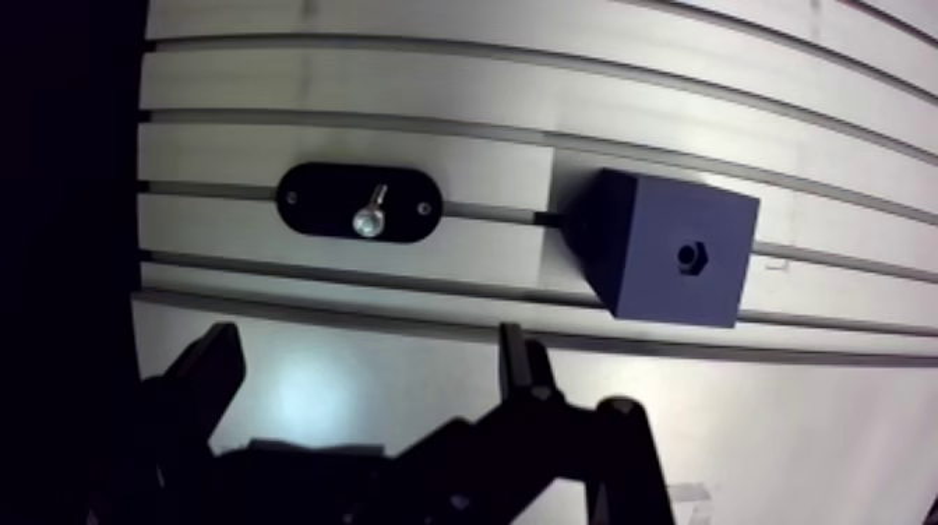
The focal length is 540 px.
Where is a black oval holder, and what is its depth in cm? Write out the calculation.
Pixel: (324, 190)
Edges: (275, 195), (441, 208)
Size in the image = √((441 − 275)² + (208 − 195)²) = 167 px
Actual size ≈ 10.3 cm
Distance = focal length × actual size ÷ size in the image = 540 × 10.3 ÷ 167 = 33.3 cm
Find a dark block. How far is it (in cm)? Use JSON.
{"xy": [659, 232], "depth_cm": 25.9}
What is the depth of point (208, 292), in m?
0.344
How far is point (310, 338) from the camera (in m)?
0.337
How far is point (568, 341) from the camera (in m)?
0.344
